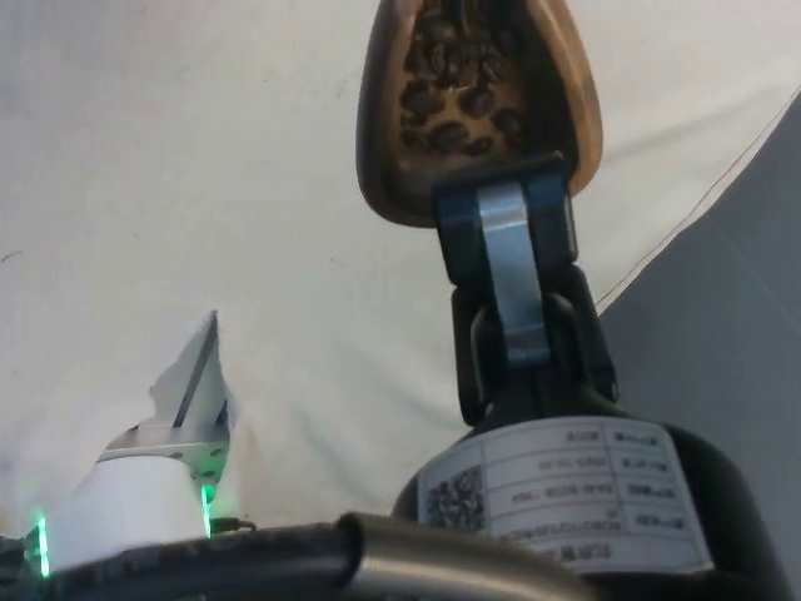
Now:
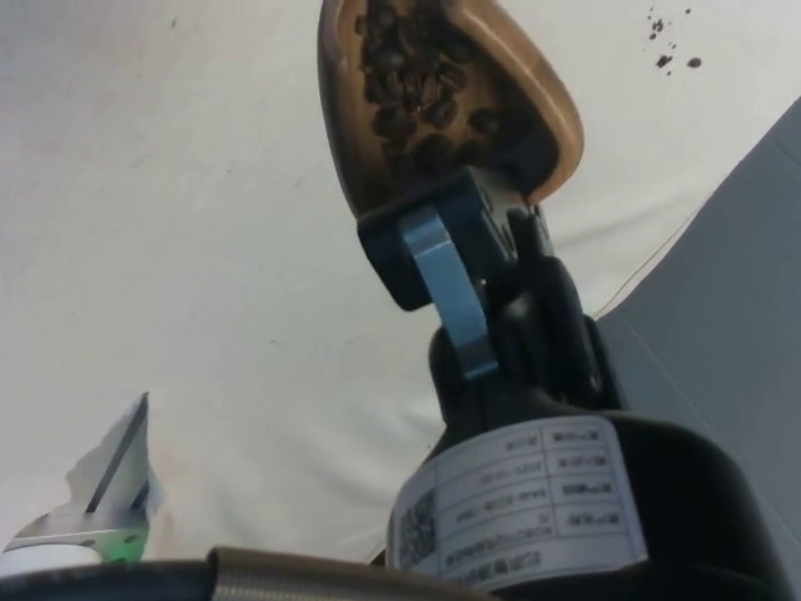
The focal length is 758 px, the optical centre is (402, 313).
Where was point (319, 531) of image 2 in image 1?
[399, 450]
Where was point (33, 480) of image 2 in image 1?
[118, 394]
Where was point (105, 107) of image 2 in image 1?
[139, 19]
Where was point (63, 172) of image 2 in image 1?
[107, 89]
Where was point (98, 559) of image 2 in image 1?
[188, 471]
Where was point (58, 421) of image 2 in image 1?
[135, 338]
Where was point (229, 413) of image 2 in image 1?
[297, 332]
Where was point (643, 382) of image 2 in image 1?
[747, 304]
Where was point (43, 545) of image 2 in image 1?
[134, 455]
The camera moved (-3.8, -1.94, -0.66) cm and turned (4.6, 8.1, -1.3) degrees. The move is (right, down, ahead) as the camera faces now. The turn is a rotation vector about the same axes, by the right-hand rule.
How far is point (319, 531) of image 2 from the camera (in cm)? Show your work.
In image 1: (399, 450)
Lens distortion: small
Without the rotation = (399, 450) rotated by (-4.6, -8.1, 1.3) degrees = (286, 515)
Disparity in x = 286 − 319 = -33 px
Pixels from centre = 286 − 402 = -116 px
Depth = (focal length × move right − pixels from centre × move ahead) ÷ disparity = (758 × (-3.8) − (-116) × (-0.66)) ÷ (-33) = (-2880.4 − 76.56) ÷ (-33) = -2956.96 ÷ (-33) = 89.6 cm
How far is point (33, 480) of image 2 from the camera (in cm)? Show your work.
In image 1: (118, 394)
Lens distortion: small
Without the rotation = (118, 394) rotated by (-4.6, -8.1, 1.3) degrees = (-19, 456)
Disparity in x = -19 − 33 = -52 px
Pixels from centre = -19 − 402 = -421 px
Depth = (focal length × move right − pixels from centre × move ahead) ÷ disparity = (758 × (-3.8) − (-421) × (-0.66)) ÷ (-52) = (-2880.4 − 277.86) ÷ (-52) = -3158.26 ÷ (-52) = 60.7 cm
